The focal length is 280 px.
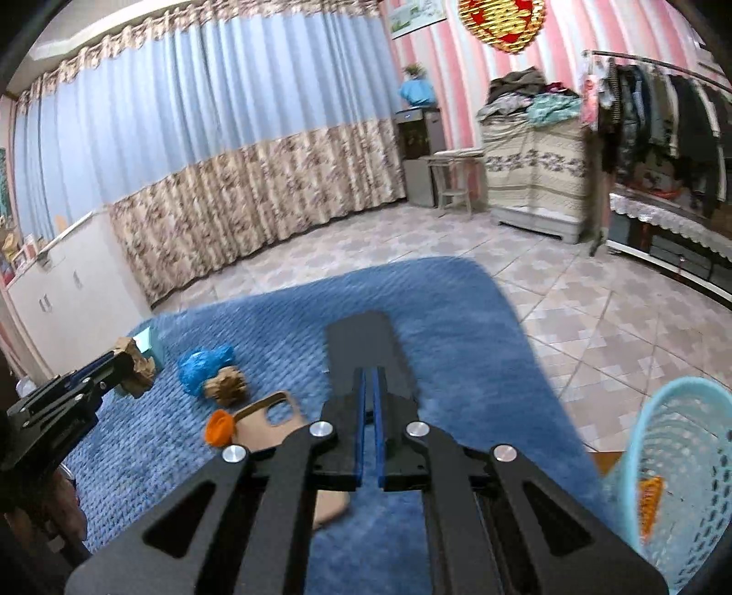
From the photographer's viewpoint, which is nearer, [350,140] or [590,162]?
[590,162]

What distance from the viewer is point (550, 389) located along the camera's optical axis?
8.57 inches

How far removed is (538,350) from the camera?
2.848 feet

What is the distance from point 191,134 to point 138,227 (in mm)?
841

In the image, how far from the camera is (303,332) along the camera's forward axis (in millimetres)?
364

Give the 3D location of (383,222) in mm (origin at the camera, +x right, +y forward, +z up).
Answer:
(140, 2450, 691)

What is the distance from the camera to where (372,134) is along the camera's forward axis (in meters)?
2.47

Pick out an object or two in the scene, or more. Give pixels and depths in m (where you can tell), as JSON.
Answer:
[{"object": "orange lid", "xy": [219, 428], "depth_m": 0.234}, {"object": "basket", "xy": [676, 457]}, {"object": "blue bag", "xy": [201, 366], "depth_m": 0.275}, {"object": "blue blanket", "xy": [435, 311], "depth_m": 0.340}]

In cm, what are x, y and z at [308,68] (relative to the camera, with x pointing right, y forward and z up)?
(-53.8, 188.7, 211.7)

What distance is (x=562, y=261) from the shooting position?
1343mm

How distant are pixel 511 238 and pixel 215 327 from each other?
1848mm

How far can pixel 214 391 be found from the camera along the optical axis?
10.04 inches

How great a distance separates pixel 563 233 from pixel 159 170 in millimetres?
2986

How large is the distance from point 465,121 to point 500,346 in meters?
2.64

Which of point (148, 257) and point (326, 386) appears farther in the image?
point (148, 257)

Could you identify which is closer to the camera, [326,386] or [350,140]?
[326,386]

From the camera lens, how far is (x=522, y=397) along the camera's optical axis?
0.705 ft

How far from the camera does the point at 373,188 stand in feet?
8.97
